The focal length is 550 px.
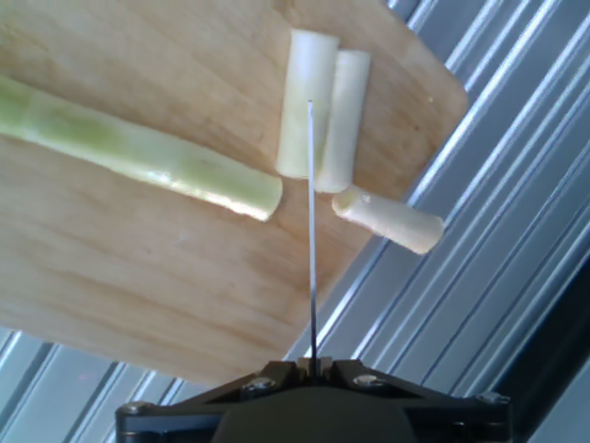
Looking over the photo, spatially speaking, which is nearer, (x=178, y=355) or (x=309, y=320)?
(x=178, y=355)

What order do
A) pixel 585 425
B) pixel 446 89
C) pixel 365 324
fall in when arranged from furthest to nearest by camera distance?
pixel 585 425 > pixel 365 324 > pixel 446 89

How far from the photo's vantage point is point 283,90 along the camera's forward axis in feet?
0.909

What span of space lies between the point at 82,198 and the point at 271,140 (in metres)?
0.094

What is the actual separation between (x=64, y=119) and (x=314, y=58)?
0.115 meters

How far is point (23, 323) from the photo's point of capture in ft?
0.906

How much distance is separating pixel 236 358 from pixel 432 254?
15.5 cm

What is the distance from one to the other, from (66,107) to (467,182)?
10.14 inches

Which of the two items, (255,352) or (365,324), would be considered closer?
(255,352)

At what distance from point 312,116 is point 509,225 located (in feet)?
0.703

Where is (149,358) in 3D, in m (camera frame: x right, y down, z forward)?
(-0.081, 0.076, 0.315)

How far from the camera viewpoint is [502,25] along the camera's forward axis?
1.093ft

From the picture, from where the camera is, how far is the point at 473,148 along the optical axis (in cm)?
36.6

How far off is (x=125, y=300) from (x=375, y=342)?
0.629 feet

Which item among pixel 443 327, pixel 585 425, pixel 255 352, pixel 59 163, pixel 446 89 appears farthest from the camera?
pixel 585 425

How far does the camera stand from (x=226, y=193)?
0.274 m

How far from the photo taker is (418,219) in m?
0.336

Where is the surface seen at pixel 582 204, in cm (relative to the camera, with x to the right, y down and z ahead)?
(23.3, -1.3, 44.0)

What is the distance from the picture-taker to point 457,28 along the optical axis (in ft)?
1.052

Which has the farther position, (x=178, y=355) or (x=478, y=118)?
(x=478, y=118)

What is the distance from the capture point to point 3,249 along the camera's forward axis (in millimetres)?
257

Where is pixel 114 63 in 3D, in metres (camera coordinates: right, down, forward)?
(-0.077, -0.067, 0.242)

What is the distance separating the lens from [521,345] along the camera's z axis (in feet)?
1.582
